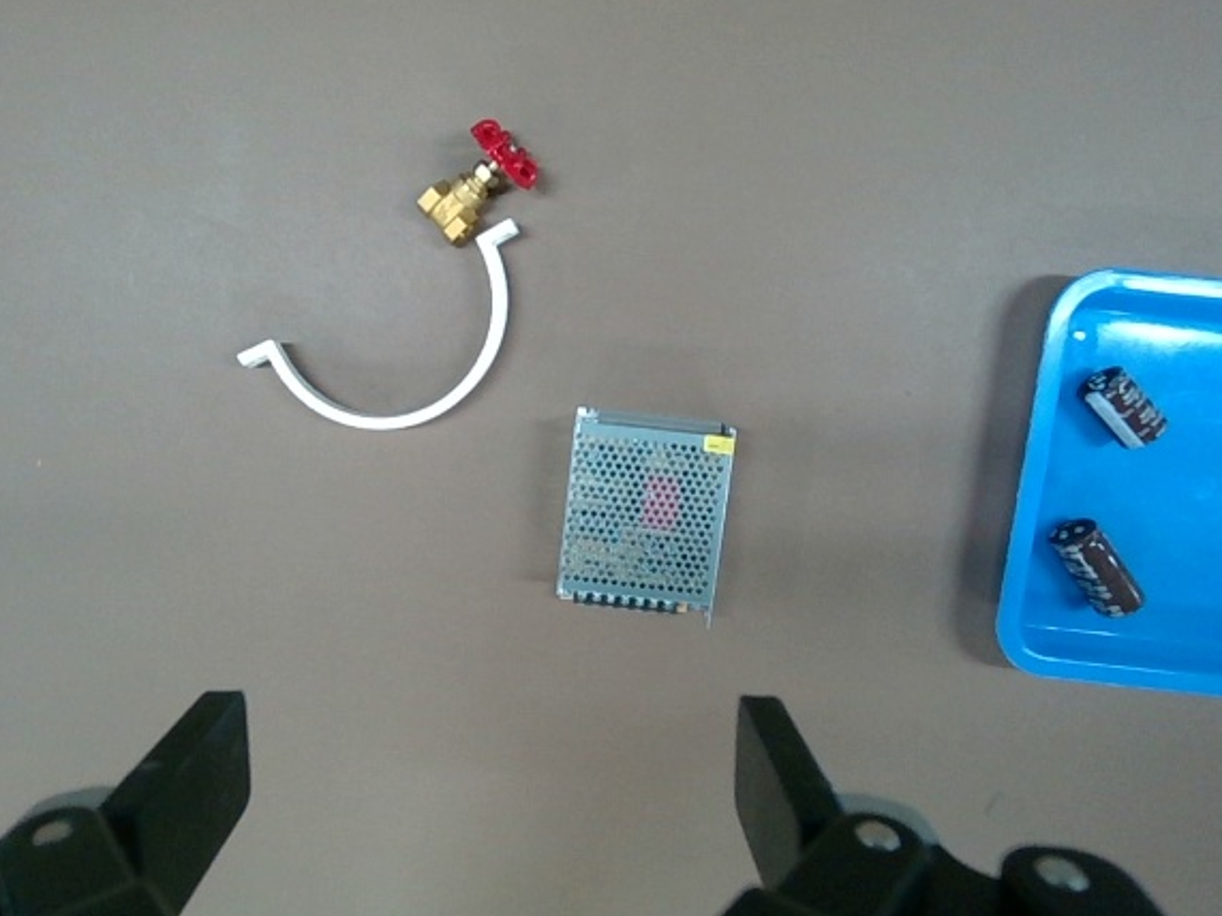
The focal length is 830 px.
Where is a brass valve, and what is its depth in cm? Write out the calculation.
Position in the image: (454, 204)
Edge pixels: (434, 224), (513, 145)
Span in pixels = √((513 - 434)² + (224 - 145)²) = 112 px
True span ≈ 6.9 cm
Distance from the camera = focal length · true span / span in pixels = 830 · 6.9 / 112 = 51.1 cm
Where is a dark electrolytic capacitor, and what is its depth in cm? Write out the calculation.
Position in the image: (1086, 551)
Edge pixels: (1066, 523), (1127, 614)
Span in pixels = √((1127 - 1066)² + (614 - 523)²) = 110 px
True span ≈ 6.8 cm
Distance from the camera = focal length · true span / span in pixels = 830 · 6.8 / 110 = 51.3 cm
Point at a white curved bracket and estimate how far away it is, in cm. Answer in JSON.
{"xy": [268, 352], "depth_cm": 53.2}
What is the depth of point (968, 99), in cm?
52.7
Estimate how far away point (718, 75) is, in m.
0.529
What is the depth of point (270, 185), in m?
0.543
